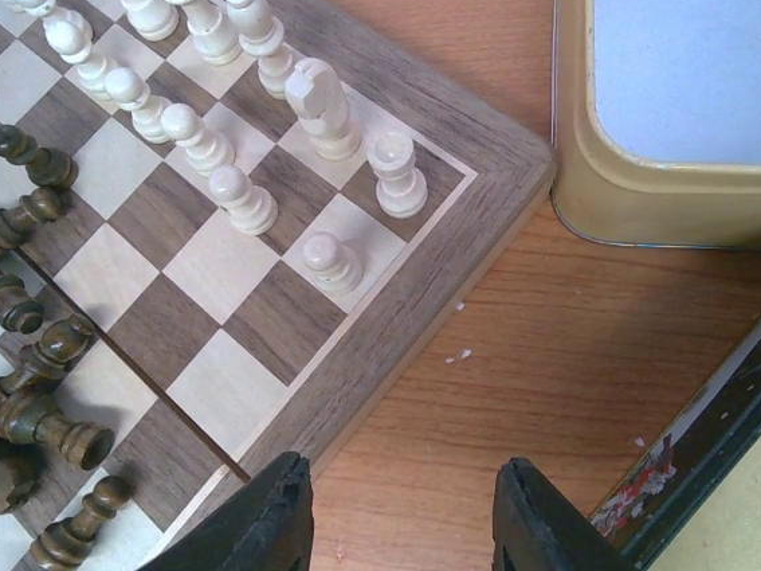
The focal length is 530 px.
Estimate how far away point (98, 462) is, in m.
0.163
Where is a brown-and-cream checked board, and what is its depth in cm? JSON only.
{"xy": [218, 319], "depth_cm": 17.3}
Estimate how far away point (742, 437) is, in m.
0.123
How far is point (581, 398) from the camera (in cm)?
17.7
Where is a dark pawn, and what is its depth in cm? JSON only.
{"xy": [50, 167], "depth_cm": 18.2}
